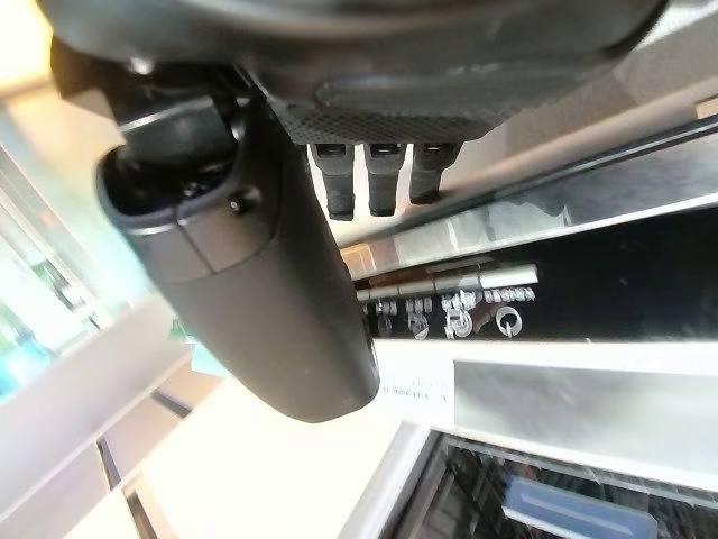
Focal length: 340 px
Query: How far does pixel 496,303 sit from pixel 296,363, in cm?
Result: 9.5 cm
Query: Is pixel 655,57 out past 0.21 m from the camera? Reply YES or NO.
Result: NO
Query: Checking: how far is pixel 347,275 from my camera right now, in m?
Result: 0.081 m
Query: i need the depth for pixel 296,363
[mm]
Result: 78 mm
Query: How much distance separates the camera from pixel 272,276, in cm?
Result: 6.1 cm
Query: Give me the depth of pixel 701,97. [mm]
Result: 93 mm
